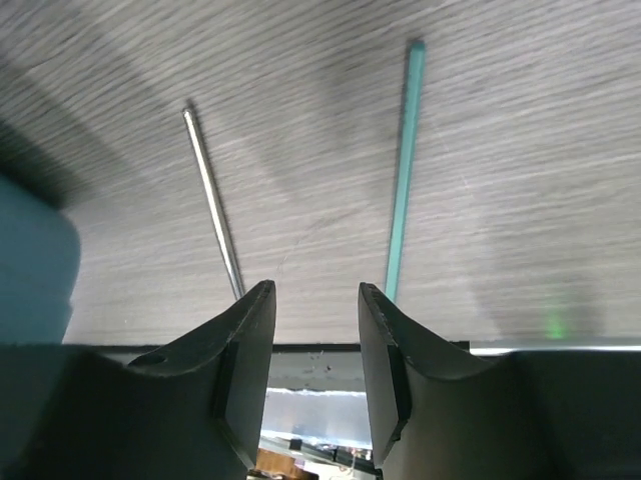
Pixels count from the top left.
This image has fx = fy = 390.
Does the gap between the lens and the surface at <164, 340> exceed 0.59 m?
No
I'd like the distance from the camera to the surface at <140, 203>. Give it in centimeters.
19.0 cm
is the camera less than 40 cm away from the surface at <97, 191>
Yes
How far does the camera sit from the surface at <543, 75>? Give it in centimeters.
10.6 cm
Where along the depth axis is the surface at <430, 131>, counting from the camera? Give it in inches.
5.0 in
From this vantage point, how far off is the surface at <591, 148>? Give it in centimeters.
12.3 cm
